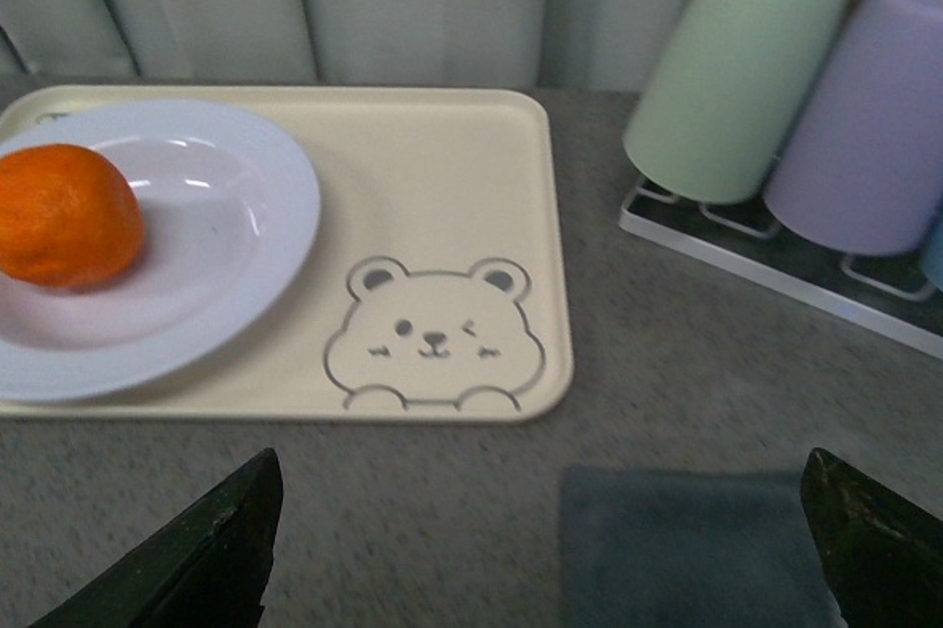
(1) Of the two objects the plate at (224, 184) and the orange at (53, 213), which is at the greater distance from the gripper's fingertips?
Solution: plate
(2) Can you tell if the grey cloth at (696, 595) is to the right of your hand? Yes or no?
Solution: Yes
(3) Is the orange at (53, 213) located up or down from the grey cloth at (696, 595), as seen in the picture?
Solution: up
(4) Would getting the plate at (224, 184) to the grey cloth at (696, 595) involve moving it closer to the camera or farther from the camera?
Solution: closer
